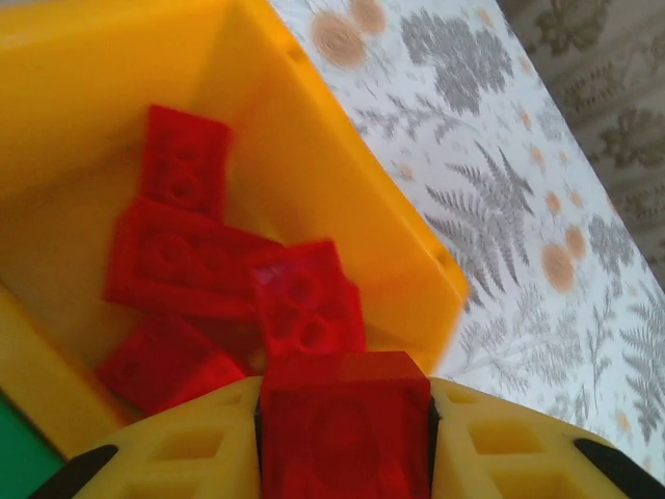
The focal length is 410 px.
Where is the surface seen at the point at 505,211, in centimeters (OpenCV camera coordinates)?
(12.8, -2.9, 30.4)

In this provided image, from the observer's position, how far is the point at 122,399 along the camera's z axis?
13.1 cm

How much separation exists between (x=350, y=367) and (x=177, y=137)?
0.404 feet

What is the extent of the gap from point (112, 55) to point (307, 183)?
75 millimetres

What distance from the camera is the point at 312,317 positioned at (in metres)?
0.141

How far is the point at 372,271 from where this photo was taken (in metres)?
0.164

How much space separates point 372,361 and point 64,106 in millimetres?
122

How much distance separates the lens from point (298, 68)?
0.441 feet

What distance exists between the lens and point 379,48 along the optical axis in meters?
0.276

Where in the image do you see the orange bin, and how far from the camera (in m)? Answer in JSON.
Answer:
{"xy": [353, 218], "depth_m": 0.155}

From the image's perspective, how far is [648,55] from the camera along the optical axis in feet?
1.235

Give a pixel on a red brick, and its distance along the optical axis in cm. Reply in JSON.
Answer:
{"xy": [345, 416], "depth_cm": 7.5}

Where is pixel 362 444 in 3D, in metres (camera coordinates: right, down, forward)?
(0.005, 0.036, 0.076)

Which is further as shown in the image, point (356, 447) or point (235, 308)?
point (235, 308)

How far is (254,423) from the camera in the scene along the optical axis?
0.071 m

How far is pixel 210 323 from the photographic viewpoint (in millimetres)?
152

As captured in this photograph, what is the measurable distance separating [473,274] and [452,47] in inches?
7.29

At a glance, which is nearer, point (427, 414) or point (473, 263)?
point (427, 414)
